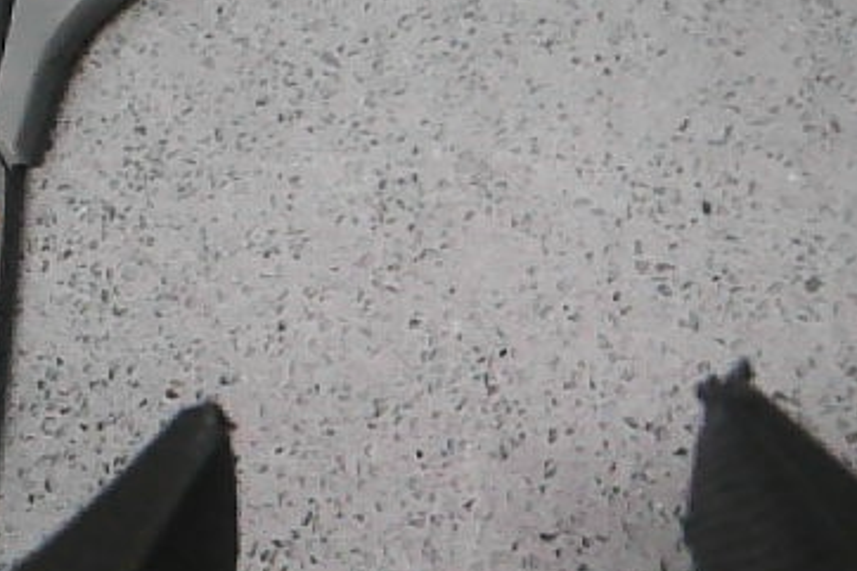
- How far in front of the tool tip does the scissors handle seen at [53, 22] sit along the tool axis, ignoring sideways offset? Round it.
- about 20 cm
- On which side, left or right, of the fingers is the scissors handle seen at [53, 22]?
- left
